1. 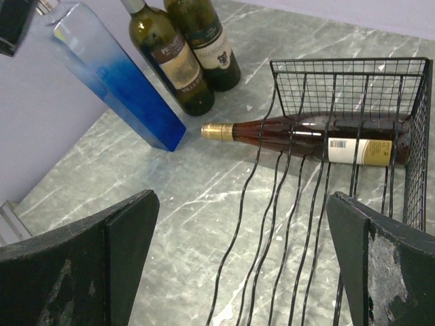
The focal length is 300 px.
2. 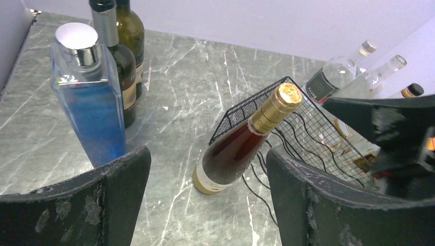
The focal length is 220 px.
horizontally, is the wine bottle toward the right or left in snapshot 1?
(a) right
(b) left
(a) right
